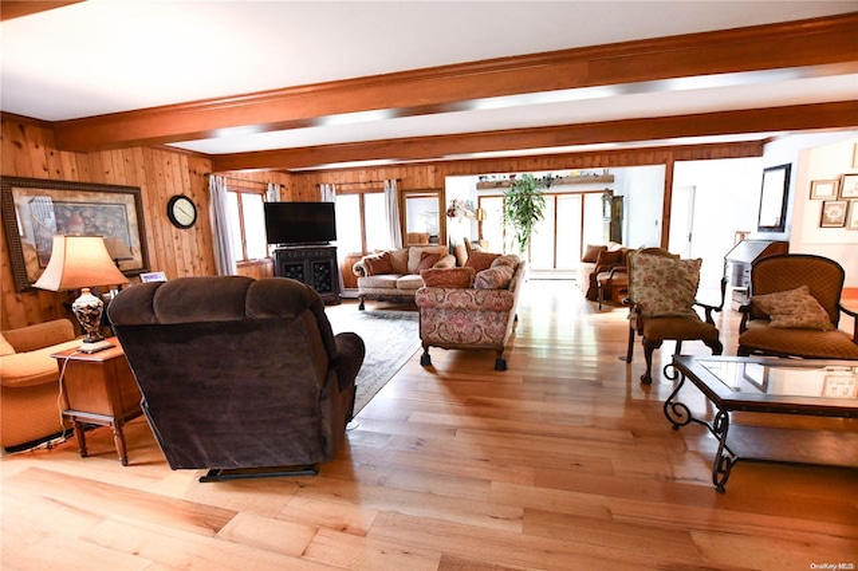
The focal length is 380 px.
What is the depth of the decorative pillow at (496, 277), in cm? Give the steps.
Endpoints: (474, 277), (512, 277)
True size ≈ 35.4 cm
Apparent size = 512 - 474 = 38 px
Depth = focal length * true size / apparent size = 380 * 35.4 / 38 = 354.0 cm
